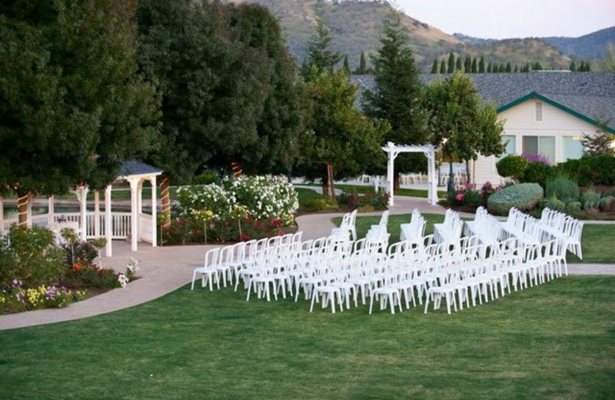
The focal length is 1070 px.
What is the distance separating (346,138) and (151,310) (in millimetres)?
21645

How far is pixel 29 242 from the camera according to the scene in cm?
1927

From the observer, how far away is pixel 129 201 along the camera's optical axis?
41219 mm

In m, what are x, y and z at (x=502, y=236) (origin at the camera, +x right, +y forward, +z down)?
(4.81, 26.55, 0.90)

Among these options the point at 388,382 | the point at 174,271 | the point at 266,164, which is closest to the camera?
the point at 388,382

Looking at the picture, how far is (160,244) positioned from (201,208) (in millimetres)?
2175

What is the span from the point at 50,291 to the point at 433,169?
77.9 ft

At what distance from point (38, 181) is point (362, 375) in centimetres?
895

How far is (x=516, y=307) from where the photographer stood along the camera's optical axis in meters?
18.2

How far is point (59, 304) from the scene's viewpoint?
18.3 meters

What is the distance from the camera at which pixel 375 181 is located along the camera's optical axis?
1683 inches

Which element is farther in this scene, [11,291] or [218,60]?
[218,60]

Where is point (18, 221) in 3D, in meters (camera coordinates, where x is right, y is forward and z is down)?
(-6.12, 22.80, 0.46)

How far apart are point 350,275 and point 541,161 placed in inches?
894

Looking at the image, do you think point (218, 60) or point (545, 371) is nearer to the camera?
point (545, 371)

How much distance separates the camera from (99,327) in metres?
16.3

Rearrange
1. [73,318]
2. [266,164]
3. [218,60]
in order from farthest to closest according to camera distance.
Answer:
[266,164] > [218,60] > [73,318]

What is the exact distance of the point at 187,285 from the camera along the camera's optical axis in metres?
20.7

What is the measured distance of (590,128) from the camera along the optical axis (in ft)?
157

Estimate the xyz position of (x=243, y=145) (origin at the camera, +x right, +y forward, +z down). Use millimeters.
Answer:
(-1857, 31078, -1567)

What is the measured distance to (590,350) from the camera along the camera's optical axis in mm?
14461

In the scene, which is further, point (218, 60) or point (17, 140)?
point (218, 60)

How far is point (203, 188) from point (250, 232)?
270cm
